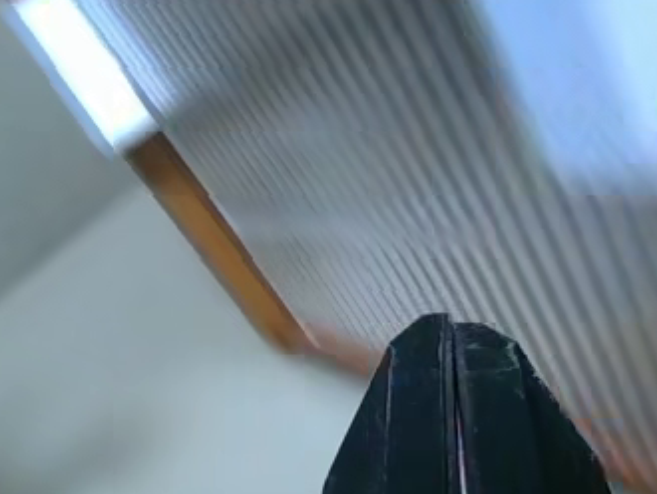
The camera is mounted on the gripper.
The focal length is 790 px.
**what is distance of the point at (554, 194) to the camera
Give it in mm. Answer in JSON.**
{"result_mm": 166}

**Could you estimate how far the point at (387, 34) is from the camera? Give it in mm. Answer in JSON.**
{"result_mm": 176}

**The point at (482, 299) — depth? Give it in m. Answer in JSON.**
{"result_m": 0.209}

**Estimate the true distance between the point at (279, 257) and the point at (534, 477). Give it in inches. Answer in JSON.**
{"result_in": 8.9}

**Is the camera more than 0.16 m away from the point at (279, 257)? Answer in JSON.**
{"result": true}

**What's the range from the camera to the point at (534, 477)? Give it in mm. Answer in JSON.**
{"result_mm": 74}

